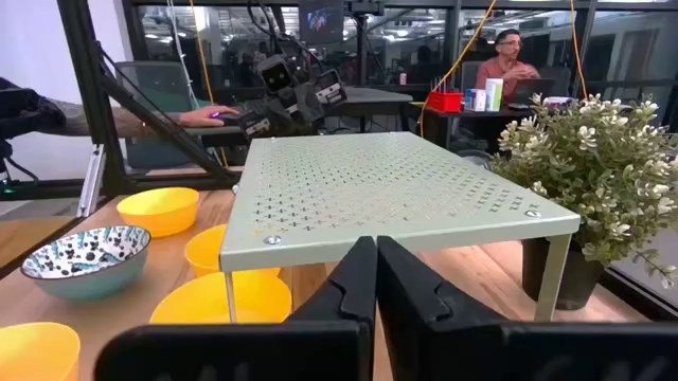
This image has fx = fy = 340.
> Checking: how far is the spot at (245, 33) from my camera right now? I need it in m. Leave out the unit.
3.22
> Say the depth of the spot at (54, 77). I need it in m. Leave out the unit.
2.57
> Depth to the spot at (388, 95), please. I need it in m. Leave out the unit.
1.35
